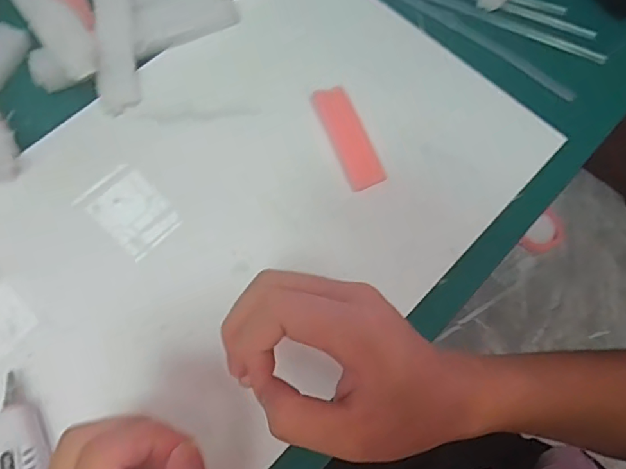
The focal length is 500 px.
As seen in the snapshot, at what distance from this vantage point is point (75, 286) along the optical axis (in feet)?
1.197

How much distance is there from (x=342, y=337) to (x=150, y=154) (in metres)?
0.259

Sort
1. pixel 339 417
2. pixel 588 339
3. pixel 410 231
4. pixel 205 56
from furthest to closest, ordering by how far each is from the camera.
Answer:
1. pixel 588 339
2. pixel 205 56
3. pixel 410 231
4. pixel 339 417

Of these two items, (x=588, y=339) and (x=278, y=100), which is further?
(x=588, y=339)

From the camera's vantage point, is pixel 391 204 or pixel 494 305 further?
pixel 494 305

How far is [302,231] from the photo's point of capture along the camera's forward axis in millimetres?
380

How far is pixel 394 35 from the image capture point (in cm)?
43.3

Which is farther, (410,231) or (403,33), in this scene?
(403,33)

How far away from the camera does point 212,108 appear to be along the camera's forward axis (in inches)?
16.34

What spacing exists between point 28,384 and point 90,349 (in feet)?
0.136

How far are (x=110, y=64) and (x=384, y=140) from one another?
0.227m

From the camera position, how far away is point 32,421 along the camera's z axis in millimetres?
320

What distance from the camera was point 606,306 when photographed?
44.94 inches

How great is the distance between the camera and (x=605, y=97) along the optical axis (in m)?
0.440

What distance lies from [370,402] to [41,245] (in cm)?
27.8

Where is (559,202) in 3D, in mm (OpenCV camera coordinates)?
(594, -77, 1198)

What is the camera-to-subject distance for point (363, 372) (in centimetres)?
21.6

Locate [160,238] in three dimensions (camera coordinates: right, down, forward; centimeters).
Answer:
(-11.4, 0.3, 37.8)

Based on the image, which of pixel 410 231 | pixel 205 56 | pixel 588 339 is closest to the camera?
pixel 410 231

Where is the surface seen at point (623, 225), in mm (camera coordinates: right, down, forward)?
(743, -22, 1189)

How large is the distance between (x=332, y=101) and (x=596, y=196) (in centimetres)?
103.9

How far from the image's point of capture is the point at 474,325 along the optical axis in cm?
113.3

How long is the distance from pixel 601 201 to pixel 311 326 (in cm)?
122.0
